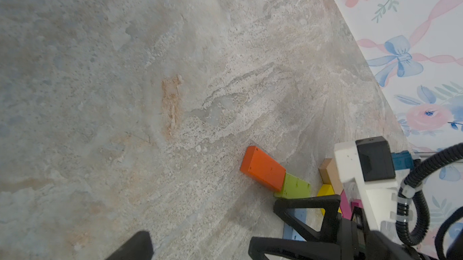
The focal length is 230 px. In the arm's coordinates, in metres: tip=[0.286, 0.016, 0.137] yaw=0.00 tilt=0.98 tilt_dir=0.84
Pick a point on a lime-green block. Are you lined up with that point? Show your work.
Lime-green block: at (296, 188)
Going straight down, the gripper lands at: (151, 202)
Error right in the image ≈ 0.176 m
Error up in the image ≈ -0.002 m
Image right, in the arm's axes = (cos(yaw), sin(yaw)) = (cos(0.00), sin(0.00)) = (1.000, 0.000)
Image up, in the arm's axes = (-sin(yaw), cos(yaw)) = (0.000, 1.000)
Move = error right × image right + error up × image up = 0.176 × (1.000, 0.000) + (-0.002) × (0.000, 1.000) = (0.176, -0.002) m
Goal = tip + move = (0.286, 0.016) + (0.176, -0.002) = (0.462, 0.014) m
Length of the move = √(0.176² + (-0.002)²) = 0.176 m
Lined up (within 0.02 m)? 0.176 ≥ 0.02, so no
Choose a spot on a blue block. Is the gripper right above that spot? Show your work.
Blue block: at (296, 213)
Going straight down, the gripper lands at: (151, 202)
Error right in the image ≈ 0.178 m
Error up in the image ≈ -0.032 m
Image right, in the arm's axes = (cos(yaw), sin(yaw)) = (cos(0.00), sin(0.00)) = (1.000, 0.000)
Image up, in the arm's axes = (-sin(yaw), cos(yaw)) = (0.000, 1.000)
Move = error right × image right + error up × image up = 0.178 × (1.000, 0.000) + (-0.032) × (0.000, 1.000) = (0.178, -0.032) m
Goal = tip + move = (0.286, 0.016) + (0.178, -0.032) = (0.464, -0.016) m
Length of the move = √(0.178² + (-0.032)²) = 0.181 m
Lined up (within 0.02 m)? 0.181 ≥ 0.02, so no
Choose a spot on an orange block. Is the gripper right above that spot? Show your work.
Orange block: at (261, 167)
Going straight down, the gripper lands at: (151, 202)
Error right in the image ≈ 0.110 m
Error up in the image ≈ 0.024 m
Image right, in the arm's axes = (cos(yaw), sin(yaw)) = (cos(0.00), sin(0.00)) = (1.000, 0.000)
Image up, in the arm's axes = (-sin(yaw), cos(yaw)) = (0.000, 1.000)
Move = error right × image right + error up × image up = 0.110 × (1.000, 0.000) + 0.024 × (0.000, 1.000) = (0.110, 0.024) m
Goal = tip + move = (0.286, 0.016) + (0.110, 0.024) = (0.396, 0.040) m
Length of the move = √(0.110² + 0.024²) = 0.113 m
Lined up (within 0.02 m)? 0.113 ≥ 0.02, so no
